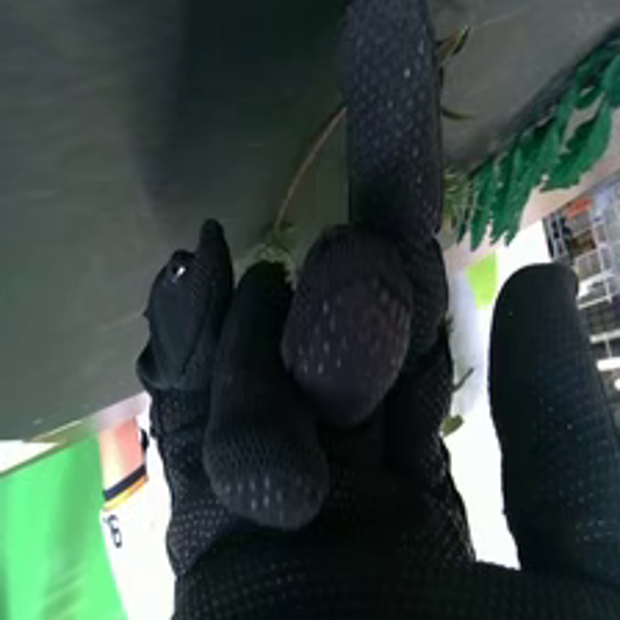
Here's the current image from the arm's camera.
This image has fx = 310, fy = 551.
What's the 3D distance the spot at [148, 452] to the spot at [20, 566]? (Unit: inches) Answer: 29.6
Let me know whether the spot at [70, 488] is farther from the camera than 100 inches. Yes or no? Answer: no
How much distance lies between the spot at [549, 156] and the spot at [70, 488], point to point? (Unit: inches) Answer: 58.0
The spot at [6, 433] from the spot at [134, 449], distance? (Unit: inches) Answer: 20.4
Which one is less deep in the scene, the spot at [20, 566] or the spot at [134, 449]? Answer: spot at [134, 449]
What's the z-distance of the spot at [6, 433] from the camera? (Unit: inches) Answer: 8.8
